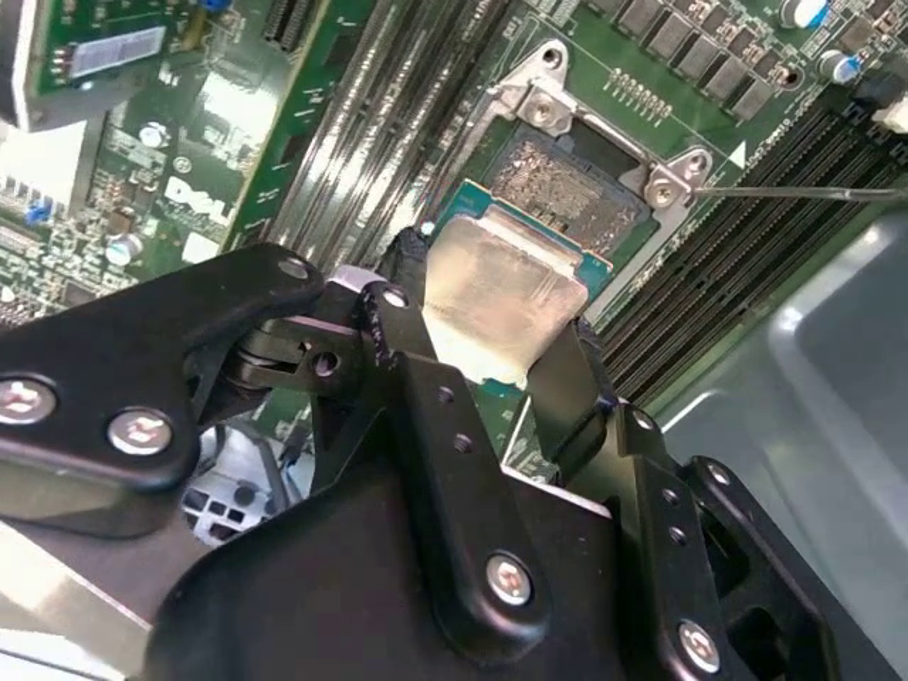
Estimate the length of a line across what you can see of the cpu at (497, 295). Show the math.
True size ~ 4.1 cm
Edges: (427, 254), (559, 331)
Size in pixels = sqrt((559 - 427)**2 + (331 - 254)**2) = 153 px
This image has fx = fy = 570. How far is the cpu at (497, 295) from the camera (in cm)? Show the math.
Depth = focal length * true size / size in pixels = 570 * 4.1 / 153 = 15.3 cm
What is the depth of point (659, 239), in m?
0.186
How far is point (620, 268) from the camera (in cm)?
19.4
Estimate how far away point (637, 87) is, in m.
0.161
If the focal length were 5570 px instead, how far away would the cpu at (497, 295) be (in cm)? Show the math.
Depth = focal length * true size / size in pixels = 5570 * 4.1 / 153 = 149.3 cm
